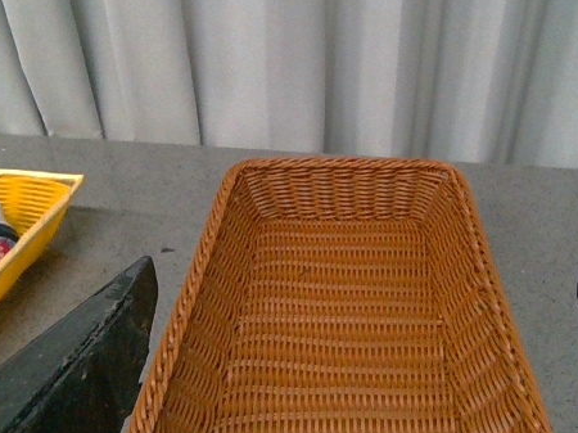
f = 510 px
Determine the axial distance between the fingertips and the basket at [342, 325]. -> Something like 222 mm.
